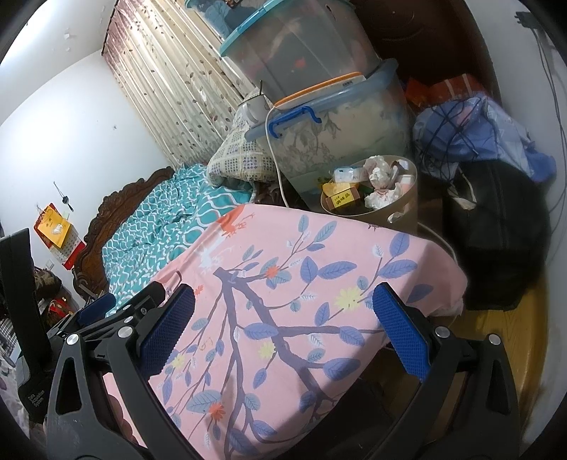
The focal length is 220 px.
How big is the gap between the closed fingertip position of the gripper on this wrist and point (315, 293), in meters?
0.154

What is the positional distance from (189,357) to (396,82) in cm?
95.5

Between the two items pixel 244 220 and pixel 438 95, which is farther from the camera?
pixel 438 95

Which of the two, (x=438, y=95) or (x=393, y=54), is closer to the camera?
(x=438, y=95)

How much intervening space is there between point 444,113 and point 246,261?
2.372 feet

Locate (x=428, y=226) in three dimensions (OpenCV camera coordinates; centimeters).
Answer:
(38.6, -0.1, 48.7)

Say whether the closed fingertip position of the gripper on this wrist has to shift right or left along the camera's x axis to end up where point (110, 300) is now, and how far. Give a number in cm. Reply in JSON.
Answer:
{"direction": "left", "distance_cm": 19.8}

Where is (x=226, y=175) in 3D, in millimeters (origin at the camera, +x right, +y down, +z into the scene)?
(-214, -195, 795)

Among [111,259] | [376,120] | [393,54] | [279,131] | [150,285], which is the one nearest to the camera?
[150,285]

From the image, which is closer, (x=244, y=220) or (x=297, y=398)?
(x=297, y=398)

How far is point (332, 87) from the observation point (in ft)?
1.370

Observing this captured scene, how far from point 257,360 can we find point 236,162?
67.5cm

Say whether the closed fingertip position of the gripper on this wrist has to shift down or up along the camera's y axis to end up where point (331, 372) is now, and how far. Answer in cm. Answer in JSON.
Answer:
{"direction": "down", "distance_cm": 10.8}

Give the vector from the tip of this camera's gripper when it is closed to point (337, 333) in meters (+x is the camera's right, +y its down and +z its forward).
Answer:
(0.057, 0.077, 0.079)

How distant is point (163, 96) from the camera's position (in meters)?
1.573

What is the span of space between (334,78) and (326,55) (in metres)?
0.082

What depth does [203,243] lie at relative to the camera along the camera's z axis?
0.646 meters

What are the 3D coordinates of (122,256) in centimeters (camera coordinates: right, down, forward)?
(-142.5, 25.9, 154.1)

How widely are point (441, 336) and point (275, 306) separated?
0.249 m

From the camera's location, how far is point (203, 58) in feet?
3.640

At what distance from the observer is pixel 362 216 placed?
34.8 centimetres

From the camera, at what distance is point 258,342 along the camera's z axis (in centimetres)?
25.4

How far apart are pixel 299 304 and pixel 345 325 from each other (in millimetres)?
74

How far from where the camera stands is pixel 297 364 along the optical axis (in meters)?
0.202

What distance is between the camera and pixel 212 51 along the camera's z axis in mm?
1045

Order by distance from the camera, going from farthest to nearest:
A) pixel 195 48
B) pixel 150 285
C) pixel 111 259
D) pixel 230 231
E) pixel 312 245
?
pixel 111 259 → pixel 195 48 → pixel 230 231 → pixel 312 245 → pixel 150 285

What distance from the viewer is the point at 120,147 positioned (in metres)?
1.881
